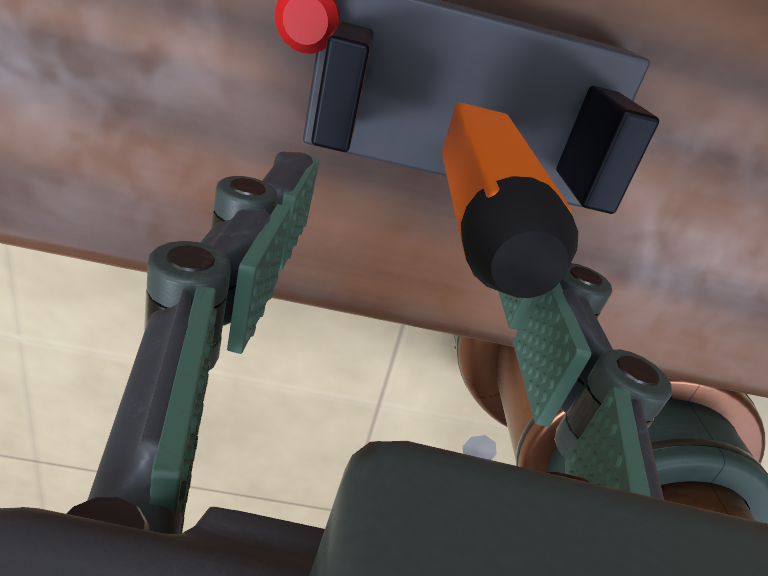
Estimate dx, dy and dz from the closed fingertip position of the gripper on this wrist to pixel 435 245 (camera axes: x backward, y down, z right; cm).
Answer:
(-14.6, -1.1, 2.2)

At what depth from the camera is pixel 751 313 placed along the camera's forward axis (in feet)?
1.106

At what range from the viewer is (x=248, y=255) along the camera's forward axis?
0.395ft

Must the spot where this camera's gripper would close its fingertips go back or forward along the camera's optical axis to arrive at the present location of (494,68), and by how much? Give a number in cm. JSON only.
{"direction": "forward", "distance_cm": 6.8}

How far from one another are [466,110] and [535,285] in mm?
97

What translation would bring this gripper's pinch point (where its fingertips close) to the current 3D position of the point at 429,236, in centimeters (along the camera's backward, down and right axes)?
(-14.3, -1.6, 1.8)

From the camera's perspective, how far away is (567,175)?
24.4 cm

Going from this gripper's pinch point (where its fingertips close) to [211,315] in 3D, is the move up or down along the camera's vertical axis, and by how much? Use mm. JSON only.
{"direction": "down", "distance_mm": 18}

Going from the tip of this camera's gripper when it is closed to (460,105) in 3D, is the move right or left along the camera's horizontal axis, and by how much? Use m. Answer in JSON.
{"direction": "right", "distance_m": 0.021}

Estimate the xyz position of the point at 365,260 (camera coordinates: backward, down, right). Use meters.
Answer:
(-0.323, -0.016, -0.011)

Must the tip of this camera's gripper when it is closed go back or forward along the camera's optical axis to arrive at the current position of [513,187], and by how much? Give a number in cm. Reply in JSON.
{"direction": "back", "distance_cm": 3.5}

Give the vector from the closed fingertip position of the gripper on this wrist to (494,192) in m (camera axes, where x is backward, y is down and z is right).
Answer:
(0.034, -0.010, 0.020)

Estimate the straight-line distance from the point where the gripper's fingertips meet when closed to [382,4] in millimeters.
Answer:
117

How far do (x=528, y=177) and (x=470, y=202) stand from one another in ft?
0.052

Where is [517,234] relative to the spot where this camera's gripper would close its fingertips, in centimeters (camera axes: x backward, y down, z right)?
(4.5, 0.1, 2.3)

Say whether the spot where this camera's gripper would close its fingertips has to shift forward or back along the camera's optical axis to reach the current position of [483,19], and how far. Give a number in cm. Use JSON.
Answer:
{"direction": "forward", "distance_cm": 5.8}

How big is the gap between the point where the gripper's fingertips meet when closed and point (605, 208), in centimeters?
9.8

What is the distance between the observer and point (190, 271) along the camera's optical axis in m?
0.108

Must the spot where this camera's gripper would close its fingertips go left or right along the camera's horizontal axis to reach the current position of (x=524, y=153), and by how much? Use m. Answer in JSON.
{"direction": "right", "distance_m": 0.036}
